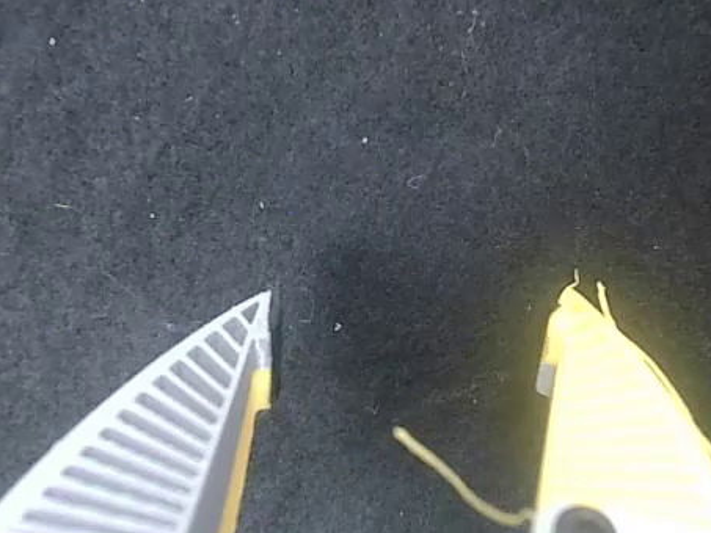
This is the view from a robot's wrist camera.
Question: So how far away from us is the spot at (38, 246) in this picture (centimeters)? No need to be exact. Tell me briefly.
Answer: It's 14 centimeters away.

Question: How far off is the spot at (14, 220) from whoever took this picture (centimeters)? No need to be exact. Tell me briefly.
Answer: I'd say 14 centimeters.

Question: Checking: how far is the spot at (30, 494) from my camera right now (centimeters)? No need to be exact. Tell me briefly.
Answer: Roughly 8 centimeters.

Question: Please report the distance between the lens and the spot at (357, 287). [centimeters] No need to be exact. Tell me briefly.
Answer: About 15 centimeters.

